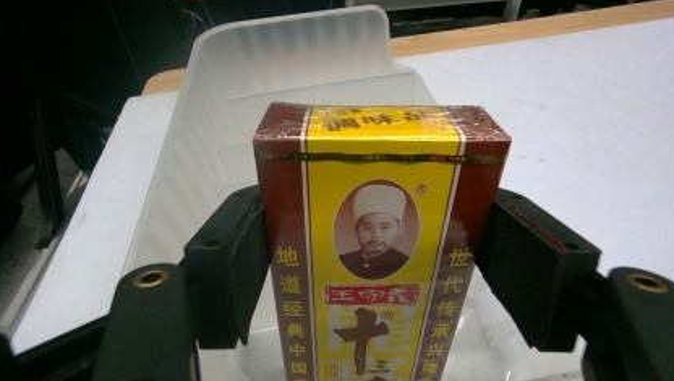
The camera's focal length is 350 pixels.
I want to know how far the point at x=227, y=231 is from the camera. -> It's roughly 7.2 cm from the lens.
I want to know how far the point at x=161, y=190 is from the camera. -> It's roughly 13.3 cm from the lens.
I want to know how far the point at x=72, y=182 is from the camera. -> It's roughly 122.3 cm from the lens.
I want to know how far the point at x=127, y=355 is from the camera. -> It's roughly 4.9 cm from the lens.
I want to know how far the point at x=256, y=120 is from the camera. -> It's roughly 23.2 cm from the lens.
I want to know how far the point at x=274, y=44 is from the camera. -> It's roughly 23.9 cm from the lens.
